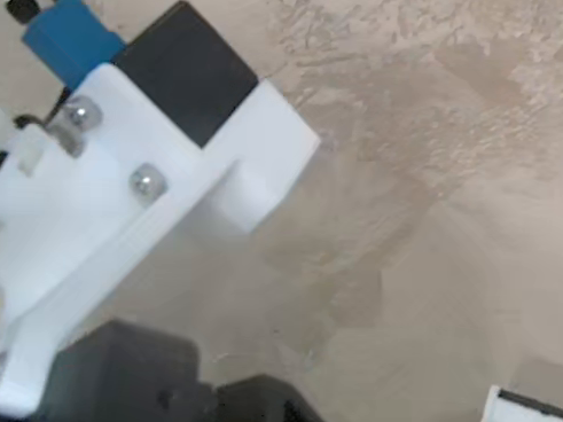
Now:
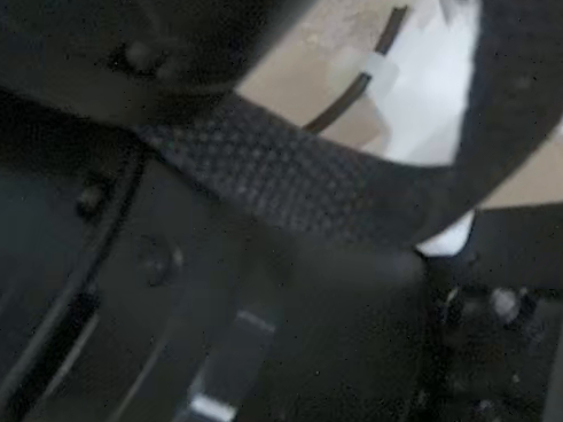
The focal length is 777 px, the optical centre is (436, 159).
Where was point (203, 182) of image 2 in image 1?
moved
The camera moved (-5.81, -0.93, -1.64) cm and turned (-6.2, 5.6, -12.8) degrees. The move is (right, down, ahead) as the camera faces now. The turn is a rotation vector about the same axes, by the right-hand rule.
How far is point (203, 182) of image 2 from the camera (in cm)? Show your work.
Same point in image 1: it moved, so can't triangulate
Depth by eye ≈ 9.6 cm
